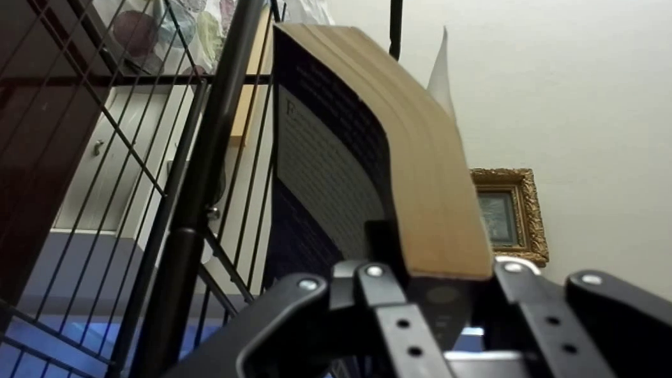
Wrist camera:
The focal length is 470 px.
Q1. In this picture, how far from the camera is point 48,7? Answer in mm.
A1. ~536 millimetres

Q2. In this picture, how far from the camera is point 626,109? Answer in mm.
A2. ~1524 millimetres

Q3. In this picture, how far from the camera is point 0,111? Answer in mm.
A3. ~476 millimetres

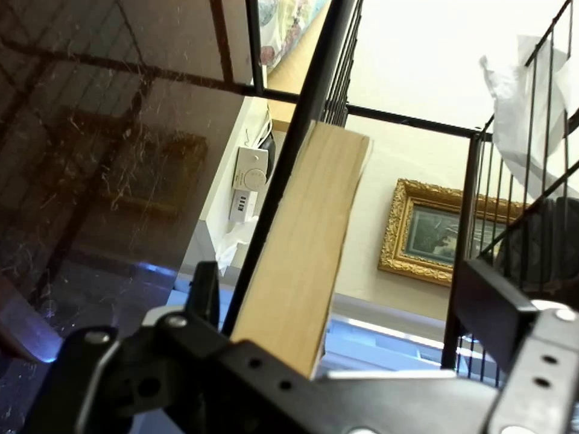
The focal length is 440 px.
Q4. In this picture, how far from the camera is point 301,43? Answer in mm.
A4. ~1490 millimetres

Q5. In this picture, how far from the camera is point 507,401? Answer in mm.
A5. ~79 millimetres

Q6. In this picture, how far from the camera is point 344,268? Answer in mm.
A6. ~1327 millimetres

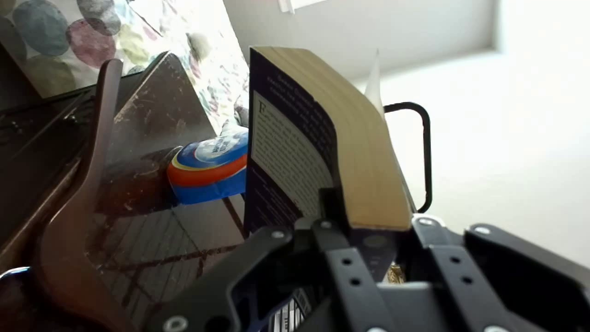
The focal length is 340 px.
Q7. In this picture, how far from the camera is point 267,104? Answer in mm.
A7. ~191 millimetres

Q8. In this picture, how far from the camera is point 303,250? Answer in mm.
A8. ~120 millimetres

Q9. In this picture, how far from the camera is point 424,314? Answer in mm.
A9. ~86 millimetres

